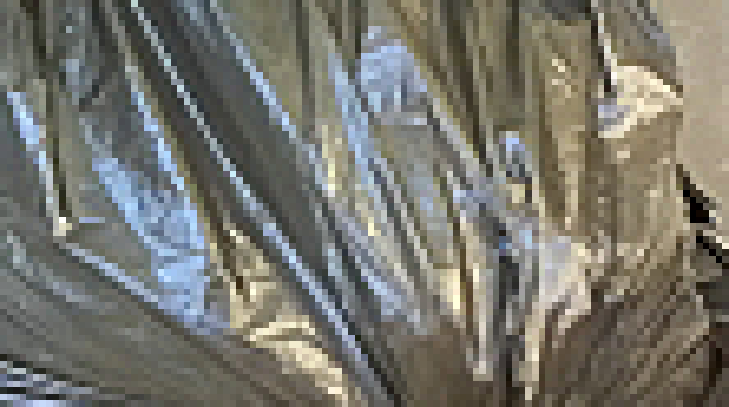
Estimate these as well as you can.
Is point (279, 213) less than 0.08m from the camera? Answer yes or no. No
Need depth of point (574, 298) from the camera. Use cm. Around 13.6cm
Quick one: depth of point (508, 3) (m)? Around 0.150m
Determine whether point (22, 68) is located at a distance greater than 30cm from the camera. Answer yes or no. No
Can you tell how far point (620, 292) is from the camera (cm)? Around 14.3cm
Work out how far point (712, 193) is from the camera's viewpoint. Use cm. Around 51.7cm
